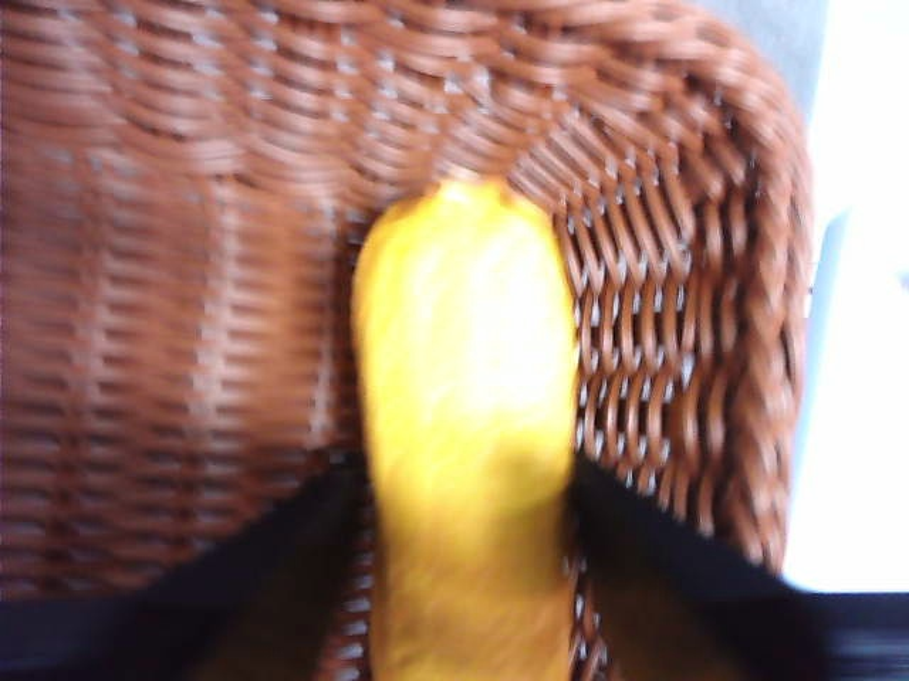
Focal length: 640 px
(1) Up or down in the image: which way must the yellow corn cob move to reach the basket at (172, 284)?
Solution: up
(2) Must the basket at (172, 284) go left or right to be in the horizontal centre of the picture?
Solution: right
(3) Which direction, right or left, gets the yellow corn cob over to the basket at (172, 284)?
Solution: left
